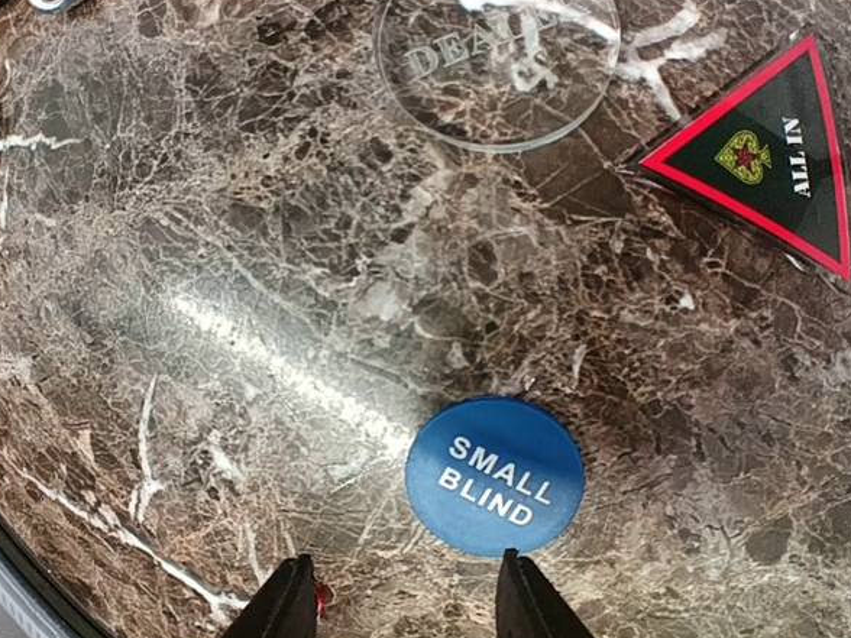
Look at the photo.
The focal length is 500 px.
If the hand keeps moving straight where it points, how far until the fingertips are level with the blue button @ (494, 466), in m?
0.036 m
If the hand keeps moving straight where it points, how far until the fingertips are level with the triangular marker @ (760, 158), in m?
0.034 m
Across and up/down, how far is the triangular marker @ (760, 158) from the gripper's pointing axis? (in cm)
Right by 8.0 cm, then up by 8.4 cm
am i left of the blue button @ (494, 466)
Yes
